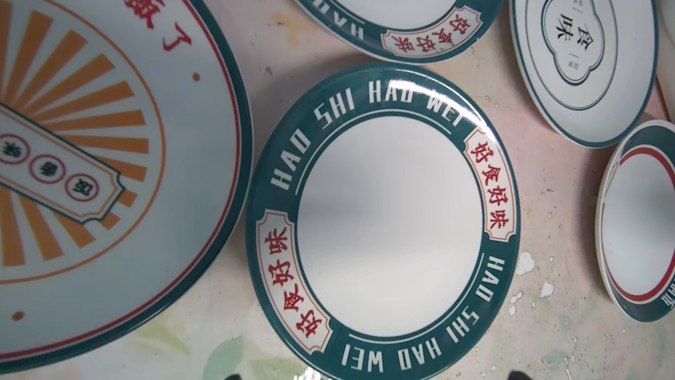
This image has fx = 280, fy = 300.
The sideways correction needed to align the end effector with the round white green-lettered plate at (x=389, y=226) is 0.009 meters to the right.
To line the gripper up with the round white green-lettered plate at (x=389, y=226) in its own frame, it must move 0.002 meters up.
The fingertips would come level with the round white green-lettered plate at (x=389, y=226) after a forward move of 0.098 meters.
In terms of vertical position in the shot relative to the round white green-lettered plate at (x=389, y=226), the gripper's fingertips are further down.
